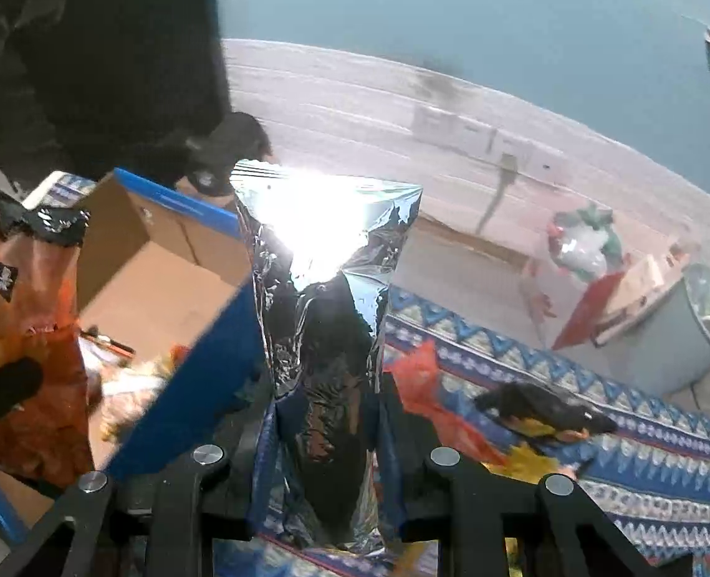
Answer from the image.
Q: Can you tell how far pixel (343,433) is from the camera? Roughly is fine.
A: About 0.10 meters.
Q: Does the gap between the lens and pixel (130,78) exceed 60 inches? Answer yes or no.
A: No.
